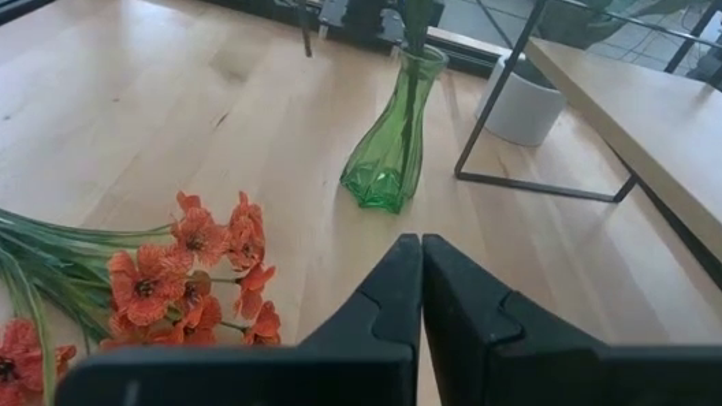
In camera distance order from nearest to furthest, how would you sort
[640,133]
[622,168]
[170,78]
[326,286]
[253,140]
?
[640,133] < [326,286] < [253,140] < [170,78] < [622,168]

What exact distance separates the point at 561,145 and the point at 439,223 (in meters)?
0.279

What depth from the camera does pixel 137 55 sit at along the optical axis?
0.457m

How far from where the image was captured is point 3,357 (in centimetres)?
19.2

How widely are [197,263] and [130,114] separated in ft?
0.731

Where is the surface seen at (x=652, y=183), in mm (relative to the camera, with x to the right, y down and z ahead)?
(147, -10, 214)

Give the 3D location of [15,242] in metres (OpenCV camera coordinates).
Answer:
(-0.177, 0.020, 0.237)

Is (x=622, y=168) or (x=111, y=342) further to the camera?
(x=622, y=168)

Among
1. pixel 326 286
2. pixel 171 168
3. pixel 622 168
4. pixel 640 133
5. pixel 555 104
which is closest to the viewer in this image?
pixel 640 133

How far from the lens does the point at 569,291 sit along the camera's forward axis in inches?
13.69

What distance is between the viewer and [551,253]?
0.379 m

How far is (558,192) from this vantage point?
45.9 centimetres

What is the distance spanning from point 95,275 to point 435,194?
268 mm

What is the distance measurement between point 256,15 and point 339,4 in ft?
0.396

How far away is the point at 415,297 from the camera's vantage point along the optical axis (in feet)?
0.241

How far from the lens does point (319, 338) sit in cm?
6.2

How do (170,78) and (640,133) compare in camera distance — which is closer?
(640,133)

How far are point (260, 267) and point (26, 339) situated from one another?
10.1cm

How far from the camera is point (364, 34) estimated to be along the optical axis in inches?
24.64

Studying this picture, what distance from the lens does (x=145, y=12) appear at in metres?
0.538

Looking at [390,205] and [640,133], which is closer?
[640,133]

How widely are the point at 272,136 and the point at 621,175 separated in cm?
42.0

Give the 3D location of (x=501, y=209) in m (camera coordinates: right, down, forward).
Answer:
(0.132, 0.006, 0.412)
